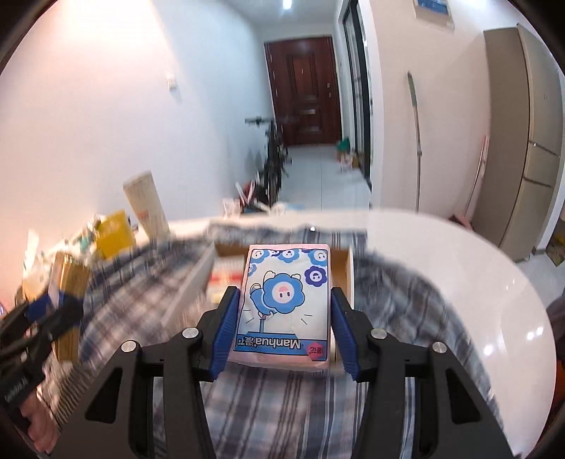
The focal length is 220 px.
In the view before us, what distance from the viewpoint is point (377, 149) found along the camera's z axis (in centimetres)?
141.4

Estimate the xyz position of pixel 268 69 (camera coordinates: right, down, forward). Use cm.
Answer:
(-24.0, -298.6, 306.7)

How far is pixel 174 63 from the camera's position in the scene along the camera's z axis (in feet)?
3.043

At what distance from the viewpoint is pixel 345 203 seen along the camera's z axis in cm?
203.2

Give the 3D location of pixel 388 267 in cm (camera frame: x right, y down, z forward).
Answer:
(16.0, 4.7, 29.4)

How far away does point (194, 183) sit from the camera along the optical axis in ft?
4.454

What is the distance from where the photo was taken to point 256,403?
0.191 metres

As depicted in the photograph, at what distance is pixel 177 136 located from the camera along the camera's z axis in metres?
1.127

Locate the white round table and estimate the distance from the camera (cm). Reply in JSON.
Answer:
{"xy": [459, 268], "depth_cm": 29.6}

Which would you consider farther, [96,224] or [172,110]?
[172,110]

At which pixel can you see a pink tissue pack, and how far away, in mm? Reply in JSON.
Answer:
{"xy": [286, 300], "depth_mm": 107}

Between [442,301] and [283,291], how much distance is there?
251 mm

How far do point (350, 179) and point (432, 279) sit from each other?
7.763 ft

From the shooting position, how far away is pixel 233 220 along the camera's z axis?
0.527 meters

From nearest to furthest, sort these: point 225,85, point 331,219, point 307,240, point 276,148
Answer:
point 307,240 → point 331,219 → point 225,85 → point 276,148

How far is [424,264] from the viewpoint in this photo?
1.068 feet

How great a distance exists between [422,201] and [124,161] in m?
1.875

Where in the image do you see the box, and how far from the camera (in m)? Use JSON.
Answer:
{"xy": [198, 279], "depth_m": 0.331}

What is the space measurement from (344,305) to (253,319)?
46 mm

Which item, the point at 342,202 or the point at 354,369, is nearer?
the point at 354,369
